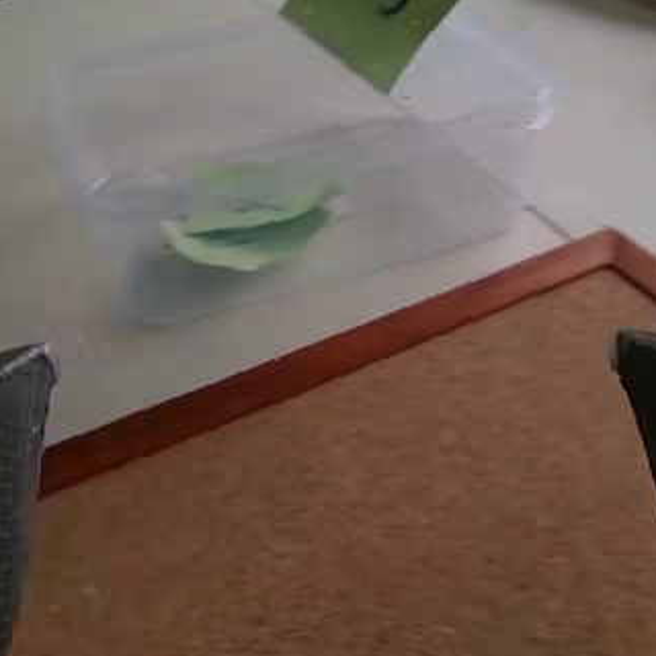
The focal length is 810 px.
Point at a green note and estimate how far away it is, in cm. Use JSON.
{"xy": [244, 249], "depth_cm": 32.0}
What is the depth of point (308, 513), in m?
0.236
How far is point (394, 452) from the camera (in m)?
0.253
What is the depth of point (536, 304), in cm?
30.5
